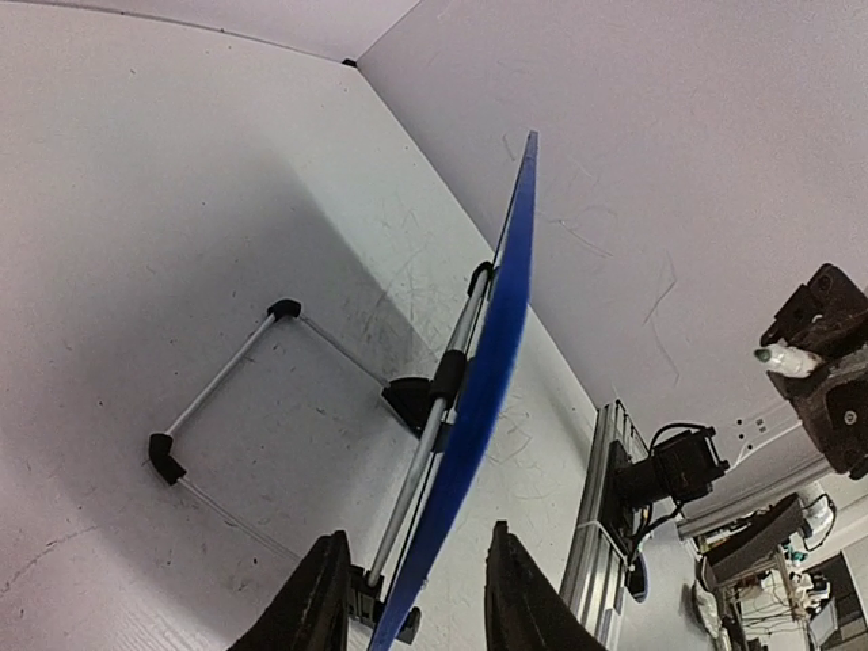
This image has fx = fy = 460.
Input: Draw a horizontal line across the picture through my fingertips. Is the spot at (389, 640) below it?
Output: yes
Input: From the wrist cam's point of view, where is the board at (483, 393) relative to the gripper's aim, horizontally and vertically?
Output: right: 0.9 cm / up: 4.6 cm
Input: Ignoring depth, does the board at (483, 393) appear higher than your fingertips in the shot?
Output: yes
